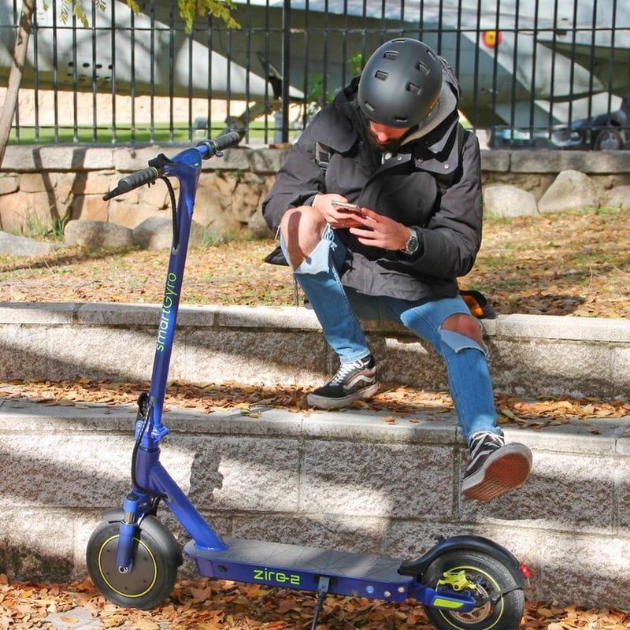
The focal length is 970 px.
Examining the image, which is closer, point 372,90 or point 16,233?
point 372,90

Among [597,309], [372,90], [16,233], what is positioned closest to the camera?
[372,90]

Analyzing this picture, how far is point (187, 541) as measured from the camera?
382cm

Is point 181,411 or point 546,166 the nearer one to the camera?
point 181,411

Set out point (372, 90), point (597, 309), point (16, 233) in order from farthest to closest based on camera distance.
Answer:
point (16, 233)
point (597, 309)
point (372, 90)

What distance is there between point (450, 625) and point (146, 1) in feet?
27.9

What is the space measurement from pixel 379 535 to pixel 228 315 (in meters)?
1.21

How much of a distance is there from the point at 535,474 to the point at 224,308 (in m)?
1.58

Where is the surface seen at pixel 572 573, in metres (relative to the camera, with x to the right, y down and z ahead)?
(0.95, 0.96, 3.60)

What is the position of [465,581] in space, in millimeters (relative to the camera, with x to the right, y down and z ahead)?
(491, 868, 3172)

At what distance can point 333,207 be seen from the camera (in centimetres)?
364

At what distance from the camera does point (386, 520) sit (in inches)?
146

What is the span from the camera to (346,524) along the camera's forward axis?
374cm

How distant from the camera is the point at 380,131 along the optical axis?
3.71m

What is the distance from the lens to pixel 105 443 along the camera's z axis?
3.77m

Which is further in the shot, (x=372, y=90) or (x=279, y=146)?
(x=279, y=146)

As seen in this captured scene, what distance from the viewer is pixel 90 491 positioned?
149 inches

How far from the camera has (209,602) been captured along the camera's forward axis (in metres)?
3.59

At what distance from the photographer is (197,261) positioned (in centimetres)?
690

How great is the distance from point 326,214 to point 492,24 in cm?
1152

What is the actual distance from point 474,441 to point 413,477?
0.36 meters

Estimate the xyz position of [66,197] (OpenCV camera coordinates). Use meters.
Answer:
(-2.16, -1.02, 8.45)

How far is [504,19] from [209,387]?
466 inches
